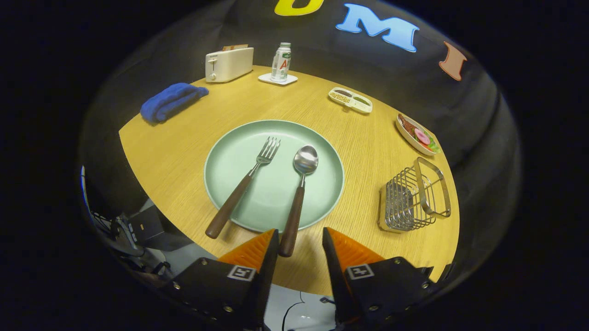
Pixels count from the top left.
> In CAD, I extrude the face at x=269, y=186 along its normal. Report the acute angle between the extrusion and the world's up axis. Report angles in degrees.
Roughly 1°.
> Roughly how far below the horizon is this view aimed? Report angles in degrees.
Roughly 54°.
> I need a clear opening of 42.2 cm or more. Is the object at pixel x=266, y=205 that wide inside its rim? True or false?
False.
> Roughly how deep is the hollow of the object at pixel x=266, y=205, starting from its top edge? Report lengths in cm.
Roughly 2.4 cm.
